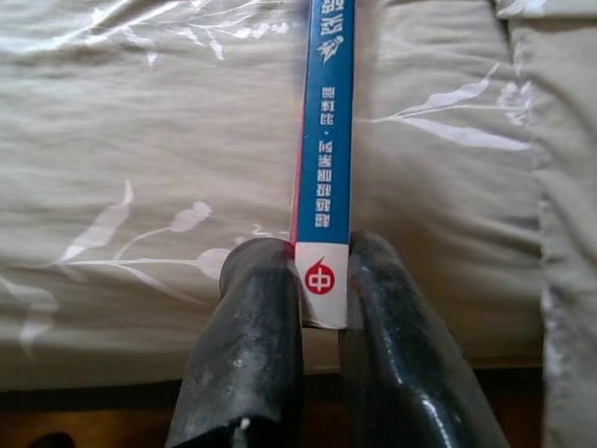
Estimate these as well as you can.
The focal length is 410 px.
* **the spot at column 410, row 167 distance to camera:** 11.5 inches.
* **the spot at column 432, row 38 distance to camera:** 13.6 inches.
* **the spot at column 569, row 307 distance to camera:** 9.7 inches.
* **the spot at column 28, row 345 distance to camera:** 11.2 inches.
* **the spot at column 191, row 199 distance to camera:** 11.6 inches.
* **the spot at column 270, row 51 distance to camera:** 13.6 inches.
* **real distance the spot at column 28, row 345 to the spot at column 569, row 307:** 14.2 inches.
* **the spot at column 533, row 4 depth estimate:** 11.3 inches.
